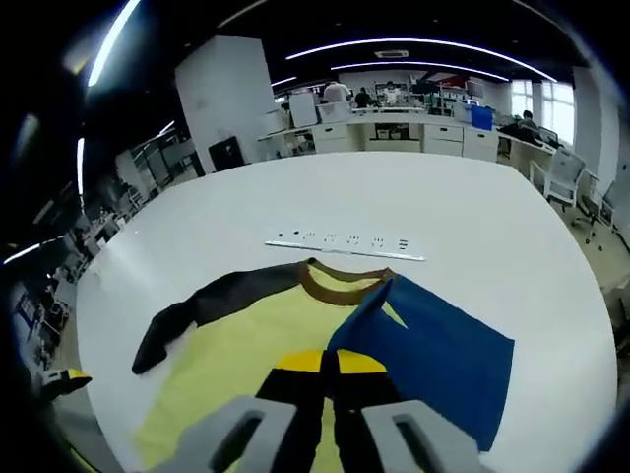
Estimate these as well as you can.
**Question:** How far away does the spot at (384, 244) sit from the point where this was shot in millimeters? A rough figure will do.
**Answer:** 336 millimetres.

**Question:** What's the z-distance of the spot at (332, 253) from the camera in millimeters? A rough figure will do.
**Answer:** 344 millimetres.

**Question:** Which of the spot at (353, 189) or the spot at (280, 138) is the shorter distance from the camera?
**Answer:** The spot at (353, 189).

